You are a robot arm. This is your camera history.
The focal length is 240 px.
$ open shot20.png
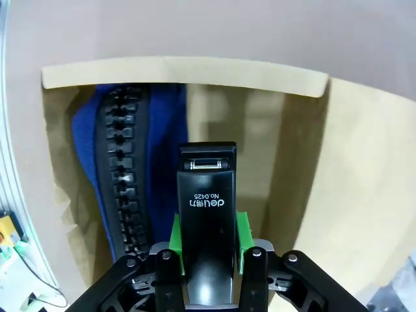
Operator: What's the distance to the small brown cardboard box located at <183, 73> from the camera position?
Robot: Around 11.8 centimeters.
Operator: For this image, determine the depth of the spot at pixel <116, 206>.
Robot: Around 12.5 centimeters.
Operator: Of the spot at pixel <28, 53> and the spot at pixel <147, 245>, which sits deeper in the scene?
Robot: The spot at pixel <28, 53>.
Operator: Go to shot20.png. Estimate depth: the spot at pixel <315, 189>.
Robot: Around 14.1 centimeters.
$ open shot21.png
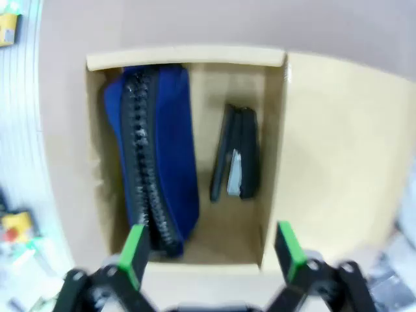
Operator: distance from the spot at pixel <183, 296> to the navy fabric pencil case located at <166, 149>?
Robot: Around 30.9 centimeters.
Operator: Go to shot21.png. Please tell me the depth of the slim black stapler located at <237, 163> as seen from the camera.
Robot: Around 27.7 centimeters.
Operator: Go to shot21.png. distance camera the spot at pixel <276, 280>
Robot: Around 35.8 centimeters.
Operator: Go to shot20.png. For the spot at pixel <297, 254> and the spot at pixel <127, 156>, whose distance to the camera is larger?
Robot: The spot at pixel <127, 156>.
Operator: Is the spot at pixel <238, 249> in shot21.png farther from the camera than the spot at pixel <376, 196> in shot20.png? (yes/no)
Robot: Yes.
